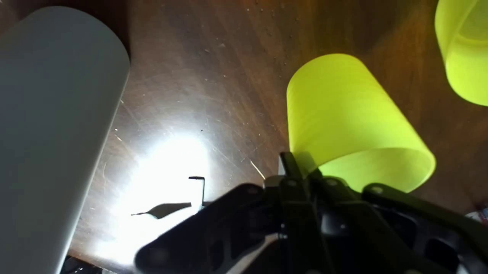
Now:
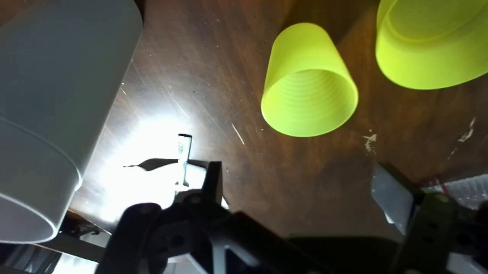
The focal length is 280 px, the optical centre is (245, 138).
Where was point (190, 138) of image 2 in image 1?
[202, 180]
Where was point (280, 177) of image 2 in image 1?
hidden
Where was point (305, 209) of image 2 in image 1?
hidden
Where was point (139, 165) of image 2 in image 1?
[149, 212]
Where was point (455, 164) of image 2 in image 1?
out of view
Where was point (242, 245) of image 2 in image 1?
on the gripper
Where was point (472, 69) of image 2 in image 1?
out of view
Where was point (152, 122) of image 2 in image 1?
[156, 167]
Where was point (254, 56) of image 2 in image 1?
[271, 82]
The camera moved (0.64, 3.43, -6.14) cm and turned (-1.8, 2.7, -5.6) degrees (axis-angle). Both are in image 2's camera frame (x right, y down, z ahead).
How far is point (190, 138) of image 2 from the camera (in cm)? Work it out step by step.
Same point in image 1: (202, 180)
Lens distortion: small
Corrected for the turn = (202, 180) rotated by (1.8, -2.7, 5.6) degrees = (185, 166)
Disparity in y = 166 - 138 = 28 px
Pixels from centre = 166 - 138 = 28 px
Depth = (focal length × move down - pixels from centre × move ahead) / disparity = (280 × 3.43 - 28 × (-6.14)) / 28 = (960.4 - (-171.92)) / 28 = 1132.32 / 28 = 40.4 cm
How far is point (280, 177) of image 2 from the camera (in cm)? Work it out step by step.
Same point in image 1: hidden, so can't triangulate
Estimated depth ≈ 47.6 cm
